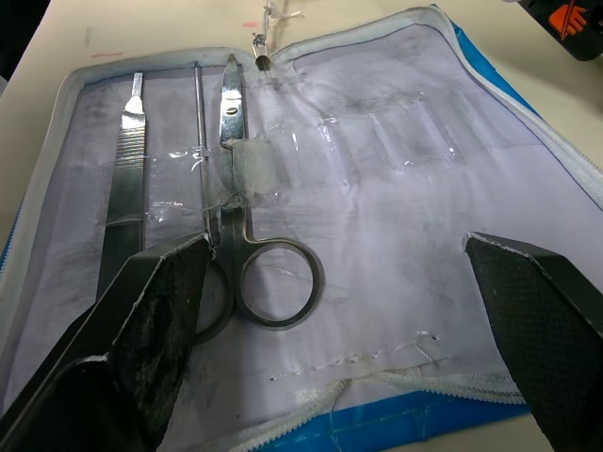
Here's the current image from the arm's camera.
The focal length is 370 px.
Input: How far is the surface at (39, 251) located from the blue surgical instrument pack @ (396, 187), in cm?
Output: ~10.7 centimeters
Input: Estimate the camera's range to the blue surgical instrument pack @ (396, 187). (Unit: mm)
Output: ~116 millimeters
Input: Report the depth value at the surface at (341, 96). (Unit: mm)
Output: ~145 millimeters
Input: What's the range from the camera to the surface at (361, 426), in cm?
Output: ~7.8 centimeters
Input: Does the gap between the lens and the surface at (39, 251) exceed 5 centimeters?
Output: yes
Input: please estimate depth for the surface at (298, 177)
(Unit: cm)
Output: ~11.9 centimeters
